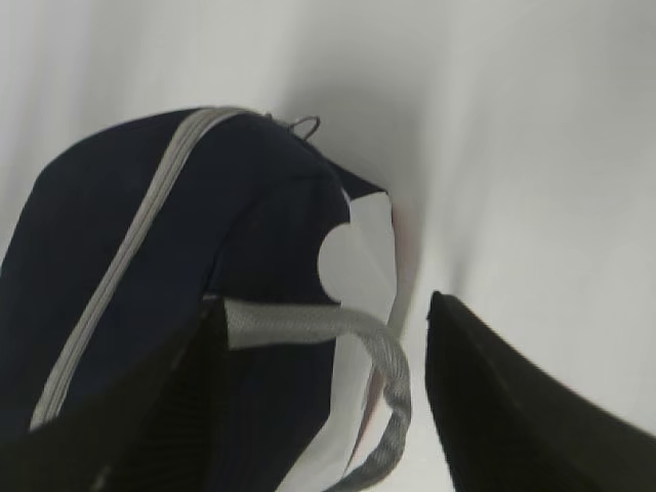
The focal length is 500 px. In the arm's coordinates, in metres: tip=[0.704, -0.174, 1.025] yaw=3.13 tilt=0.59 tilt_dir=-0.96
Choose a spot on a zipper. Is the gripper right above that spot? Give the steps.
Zipper: pixel (203, 120)
Spot straight below the gripper: (447, 277)
Offset right in the picture ≈ -0.077 m
Offset up in the picture ≈ 0.074 m
Picture right, in the arm's axes = (cos(yaw), sin(yaw)) = (cos(3.13), sin(3.13)) = (-1.000, 0.012)
Picture up, in the arm's axes = (-sin(yaw), cos(yaw)) = (-0.012, -1.000)
Move = offset right · picture right + offset up · picture up = -0.077 · (-1.000, 0.012) + 0.074 · (-0.012, -1.000) = (0.076, -0.075) m
Target = tip + move = (0.704, -0.174) + (0.076, -0.075) = (0.780, -0.249) m
Length of the move = √(0.076² + (-0.075)²) = 0.107 m
Lined up (within 0.02 m)? 0.107 ≥ 0.02, so no
